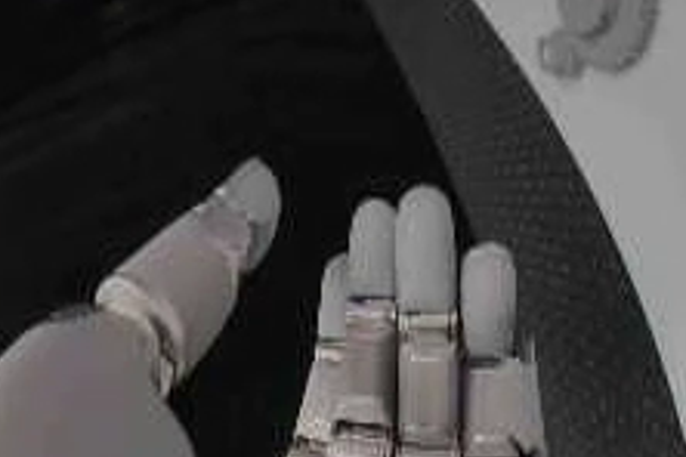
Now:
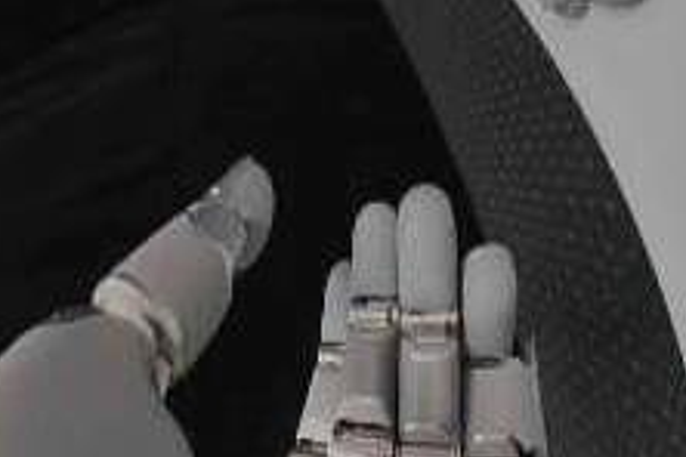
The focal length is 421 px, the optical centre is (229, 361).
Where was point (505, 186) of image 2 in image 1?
[505, 222]
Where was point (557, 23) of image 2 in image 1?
[554, 85]
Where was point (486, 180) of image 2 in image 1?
[488, 215]
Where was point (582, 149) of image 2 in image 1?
[575, 190]
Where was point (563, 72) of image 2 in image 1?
[558, 119]
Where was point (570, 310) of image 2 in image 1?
[566, 337]
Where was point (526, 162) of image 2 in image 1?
[525, 200]
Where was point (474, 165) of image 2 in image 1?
[476, 200]
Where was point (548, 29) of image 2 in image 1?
[545, 88]
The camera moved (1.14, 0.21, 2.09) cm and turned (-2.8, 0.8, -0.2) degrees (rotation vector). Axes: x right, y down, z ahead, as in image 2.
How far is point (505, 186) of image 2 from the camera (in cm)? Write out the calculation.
Match in image 1: (505, 222)
Lens distortion: too large to triangulate
Depth ≈ 26.4 cm
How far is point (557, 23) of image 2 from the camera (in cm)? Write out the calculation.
Match in image 1: (554, 85)
Lens distortion: too large to triangulate
Depth ≈ 15.2 cm
